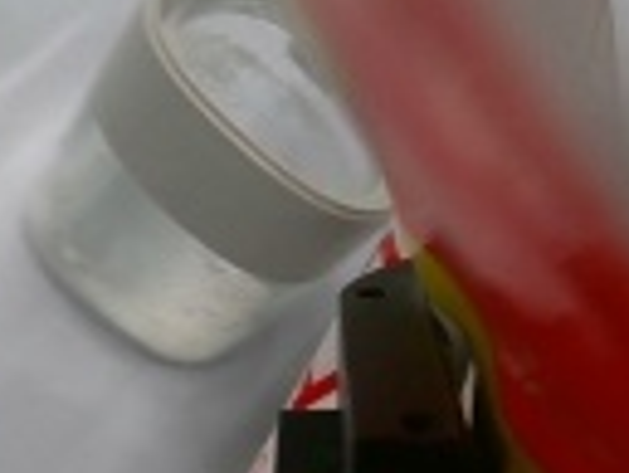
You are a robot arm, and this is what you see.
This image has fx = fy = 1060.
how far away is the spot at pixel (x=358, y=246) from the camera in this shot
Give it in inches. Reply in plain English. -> Relative to the camera, the spot at pixel (x=358, y=246) sits at a depth of 9.5 in.
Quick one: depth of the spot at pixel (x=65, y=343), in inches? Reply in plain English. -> The distance between the lens and the spot at pixel (x=65, y=343) is 11.4 in.
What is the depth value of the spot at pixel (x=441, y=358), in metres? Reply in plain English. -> The camera sees the spot at pixel (x=441, y=358) at a depth of 0.093 m.
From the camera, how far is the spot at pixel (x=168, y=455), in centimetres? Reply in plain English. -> The distance from the camera to the spot at pixel (x=168, y=455) is 29.0 cm.
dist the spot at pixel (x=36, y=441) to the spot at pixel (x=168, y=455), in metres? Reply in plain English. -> The Euclidean distance from the spot at pixel (x=36, y=441) to the spot at pixel (x=168, y=455) measures 0.036 m.
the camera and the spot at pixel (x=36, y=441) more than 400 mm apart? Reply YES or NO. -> NO
